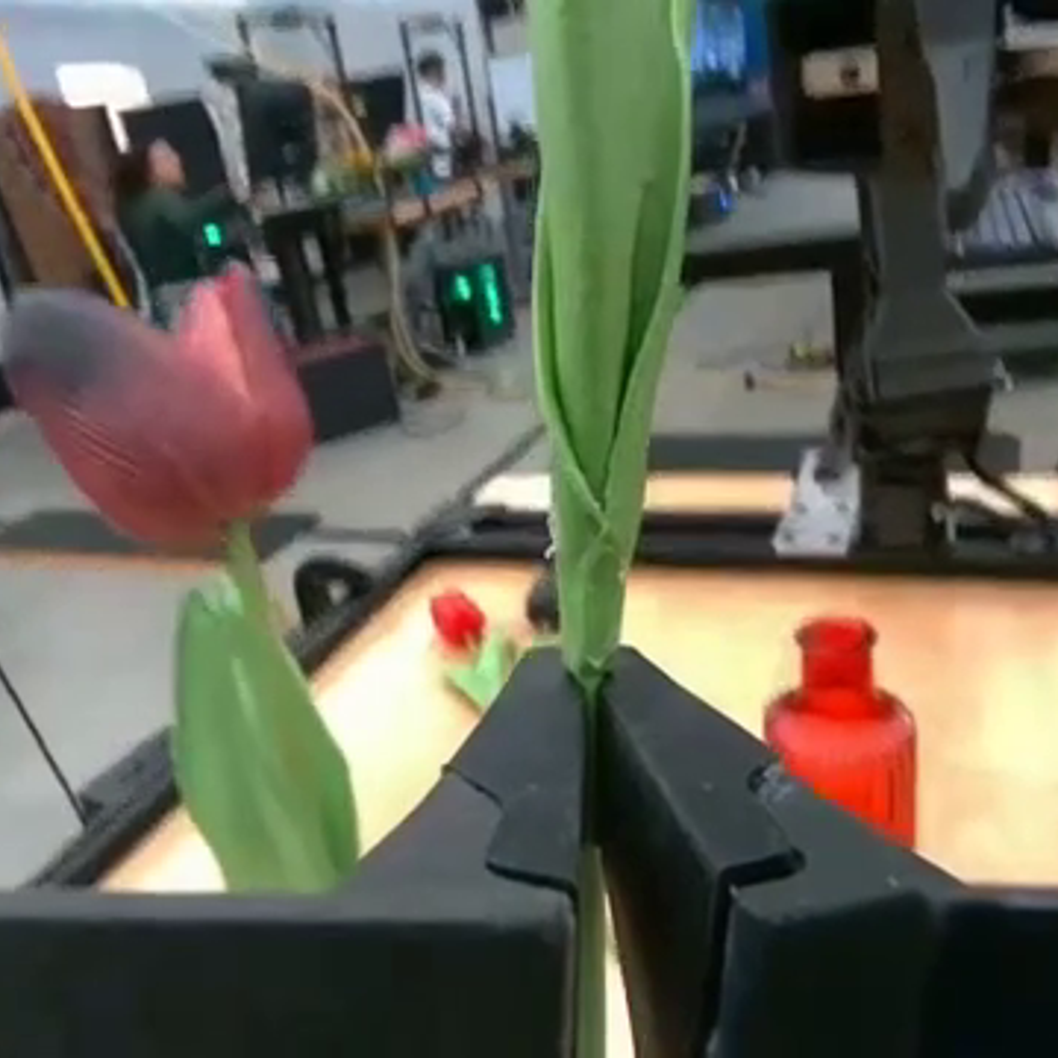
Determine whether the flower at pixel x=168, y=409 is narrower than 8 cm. Yes
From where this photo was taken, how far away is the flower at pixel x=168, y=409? ~5.7 in
